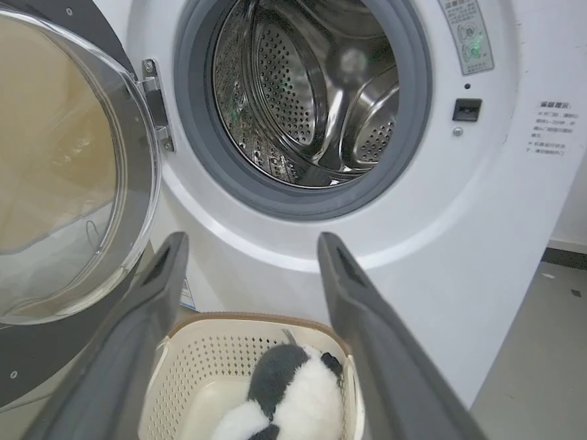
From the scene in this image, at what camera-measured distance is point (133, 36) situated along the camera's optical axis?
436 millimetres

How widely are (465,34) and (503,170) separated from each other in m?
0.130

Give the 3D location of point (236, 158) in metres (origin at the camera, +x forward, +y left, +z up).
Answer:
(0.550, 0.098, 0.104)

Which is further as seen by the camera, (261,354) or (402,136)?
(261,354)

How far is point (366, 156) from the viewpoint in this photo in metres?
0.770

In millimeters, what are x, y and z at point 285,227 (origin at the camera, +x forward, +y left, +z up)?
(506, 13, -11)

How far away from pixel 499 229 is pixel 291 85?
56.6 cm

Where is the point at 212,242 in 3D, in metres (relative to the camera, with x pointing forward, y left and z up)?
(0.567, 0.144, -0.040)

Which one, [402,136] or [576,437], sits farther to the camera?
[576,437]

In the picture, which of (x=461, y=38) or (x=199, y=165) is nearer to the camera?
(x=461, y=38)

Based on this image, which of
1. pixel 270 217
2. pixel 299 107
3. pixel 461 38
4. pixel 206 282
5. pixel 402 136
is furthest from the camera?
pixel 299 107

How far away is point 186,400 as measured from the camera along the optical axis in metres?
0.543

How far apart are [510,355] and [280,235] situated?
50.2cm

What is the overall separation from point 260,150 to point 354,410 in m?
0.577

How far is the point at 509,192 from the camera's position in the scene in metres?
0.349

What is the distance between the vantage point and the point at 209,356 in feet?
1.879

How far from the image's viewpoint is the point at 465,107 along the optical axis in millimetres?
343

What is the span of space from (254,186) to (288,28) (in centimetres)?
41.9

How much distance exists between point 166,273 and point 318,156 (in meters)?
0.775

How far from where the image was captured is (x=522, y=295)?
15.69 inches

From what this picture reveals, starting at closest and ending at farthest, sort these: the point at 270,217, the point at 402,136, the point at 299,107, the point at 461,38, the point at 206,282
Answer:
1. the point at 461,38
2. the point at 402,136
3. the point at 270,217
4. the point at 206,282
5. the point at 299,107

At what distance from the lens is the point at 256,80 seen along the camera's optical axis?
31.32 inches

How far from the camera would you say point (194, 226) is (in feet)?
1.854
